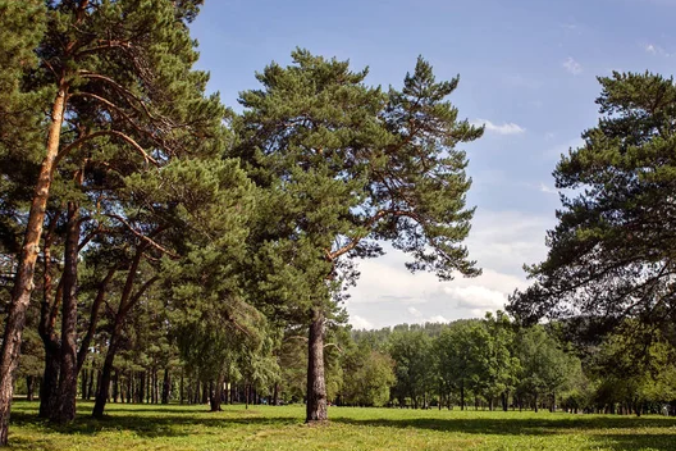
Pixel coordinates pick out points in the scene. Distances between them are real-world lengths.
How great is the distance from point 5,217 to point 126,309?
24.0ft

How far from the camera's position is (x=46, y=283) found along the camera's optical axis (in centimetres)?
2529

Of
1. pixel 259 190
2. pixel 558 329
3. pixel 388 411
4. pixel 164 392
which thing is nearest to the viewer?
pixel 259 190

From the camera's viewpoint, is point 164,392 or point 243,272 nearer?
point 243,272

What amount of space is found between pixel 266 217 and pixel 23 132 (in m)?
10.1

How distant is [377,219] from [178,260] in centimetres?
1172

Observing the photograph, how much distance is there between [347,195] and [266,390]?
71.1ft

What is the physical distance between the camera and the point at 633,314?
87.6ft

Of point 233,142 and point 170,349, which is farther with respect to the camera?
point 170,349

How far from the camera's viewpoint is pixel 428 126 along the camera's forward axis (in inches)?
1109

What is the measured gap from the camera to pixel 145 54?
1716 cm

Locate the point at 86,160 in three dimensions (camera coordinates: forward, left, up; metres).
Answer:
(21.62, 10.18, 2.61)

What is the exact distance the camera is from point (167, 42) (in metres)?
17.0

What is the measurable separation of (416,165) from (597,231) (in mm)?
9404

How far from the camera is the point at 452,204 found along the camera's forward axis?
27616mm

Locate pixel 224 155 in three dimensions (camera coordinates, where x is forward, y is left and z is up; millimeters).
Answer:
(27462, 5841, 3594)

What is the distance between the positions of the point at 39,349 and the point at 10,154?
43.8 metres

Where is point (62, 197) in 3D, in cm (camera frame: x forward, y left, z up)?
(2021, 1044, 104)

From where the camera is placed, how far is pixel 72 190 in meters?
20.4

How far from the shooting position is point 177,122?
1789 centimetres

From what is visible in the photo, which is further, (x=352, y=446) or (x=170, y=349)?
(x=170, y=349)

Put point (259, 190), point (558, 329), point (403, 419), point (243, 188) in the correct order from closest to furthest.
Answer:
point (243, 188)
point (259, 190)
point (558, 329)
point (403, 419)

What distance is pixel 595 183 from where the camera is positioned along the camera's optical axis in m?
25.4
